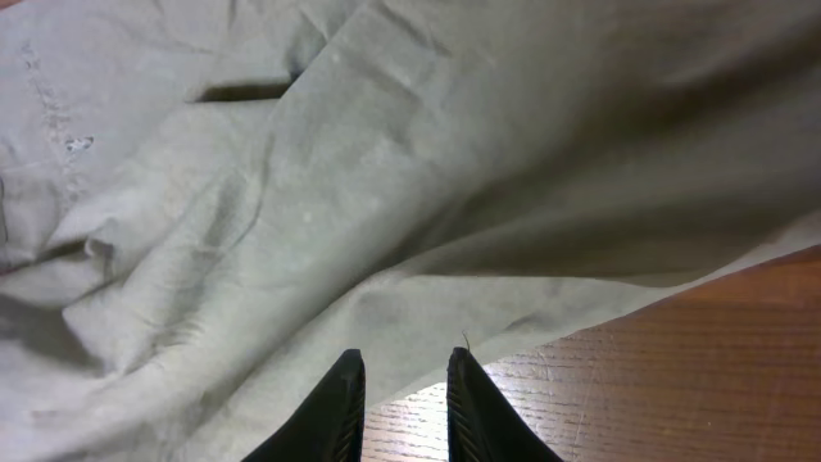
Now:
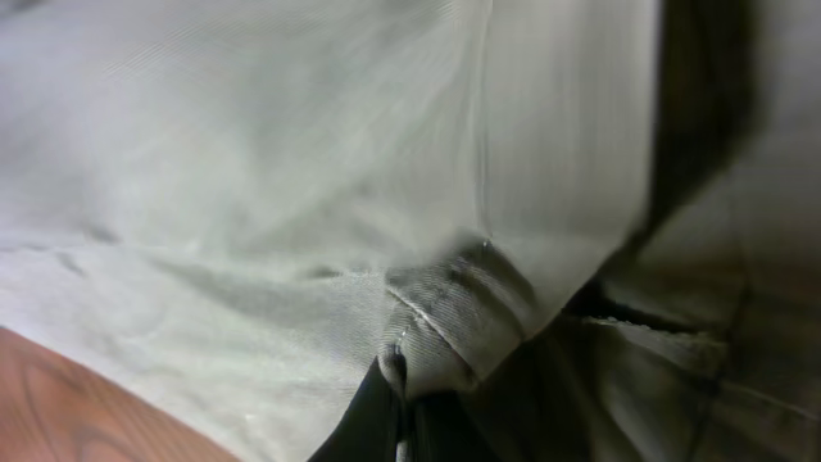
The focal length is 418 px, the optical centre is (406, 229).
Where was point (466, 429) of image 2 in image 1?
on the gripper
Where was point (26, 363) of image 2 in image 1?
out of view
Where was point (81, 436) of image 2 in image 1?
out of view
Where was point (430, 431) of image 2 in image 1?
on the gripper
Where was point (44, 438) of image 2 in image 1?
out of view
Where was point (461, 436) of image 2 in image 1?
on the gripper
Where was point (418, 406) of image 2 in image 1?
on the gripper
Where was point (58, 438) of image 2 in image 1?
out of view
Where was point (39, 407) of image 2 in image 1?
out of view
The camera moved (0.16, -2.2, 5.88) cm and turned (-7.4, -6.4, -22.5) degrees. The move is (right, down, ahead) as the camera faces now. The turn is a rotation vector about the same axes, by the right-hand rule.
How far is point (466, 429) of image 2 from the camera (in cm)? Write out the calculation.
Match in image 1: it moves with the camera, so can't triangulate
Depth ≈ 6.1 cm
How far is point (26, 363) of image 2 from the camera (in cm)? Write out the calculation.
Match in image 1: out of view, so can't triangulate
Depth ≈ 32.7 cm
